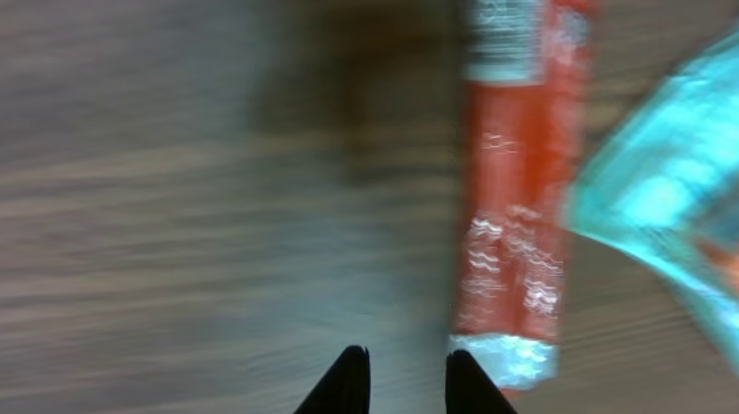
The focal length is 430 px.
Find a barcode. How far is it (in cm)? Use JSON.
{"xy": [512, 16], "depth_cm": 10.7}
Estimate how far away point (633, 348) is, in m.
0.167
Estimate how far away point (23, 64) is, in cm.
9.9
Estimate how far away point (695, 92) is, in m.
0.113
